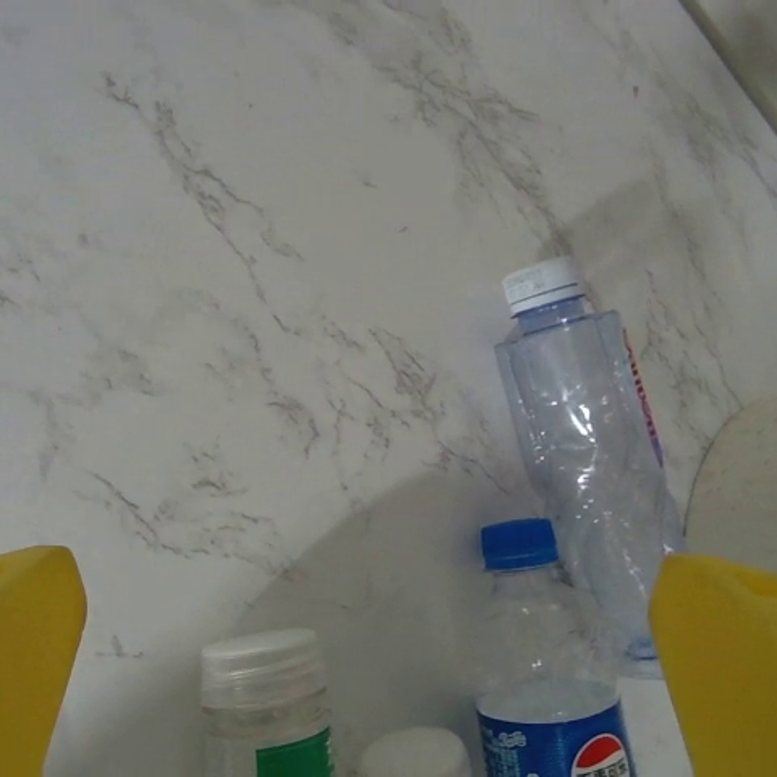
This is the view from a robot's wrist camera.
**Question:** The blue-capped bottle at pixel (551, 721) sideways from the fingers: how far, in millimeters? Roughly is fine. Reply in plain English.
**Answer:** The horizontal offset in the image from the tool tip to the blue-capped bottle at pixel (551, 721) is 67 mm to the right.

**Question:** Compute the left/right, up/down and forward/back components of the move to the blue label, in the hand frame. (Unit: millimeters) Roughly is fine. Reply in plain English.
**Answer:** The gripper-frame move from the fingertips to the blue label is 81 mm to the right, 150 mm down and 66 mm forward.

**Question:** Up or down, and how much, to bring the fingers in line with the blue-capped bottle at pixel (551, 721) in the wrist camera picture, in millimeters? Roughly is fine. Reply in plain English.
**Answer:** Aligning the fingers with the blue-capped bottle at pixel (551, 721), as seen in the wrist camera, takes a vertical move of 145 mm down.

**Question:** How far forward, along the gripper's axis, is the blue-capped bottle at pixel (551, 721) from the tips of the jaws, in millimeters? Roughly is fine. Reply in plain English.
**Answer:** The forward distance from the fingertips along the tool axis to the blue-capped bottle at pixel (551, 721) is 71 mm.

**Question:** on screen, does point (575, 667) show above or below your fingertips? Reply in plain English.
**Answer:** Point (575, 667) appears below the fingertips in the 2D image.

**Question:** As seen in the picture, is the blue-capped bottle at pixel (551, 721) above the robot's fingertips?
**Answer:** No.

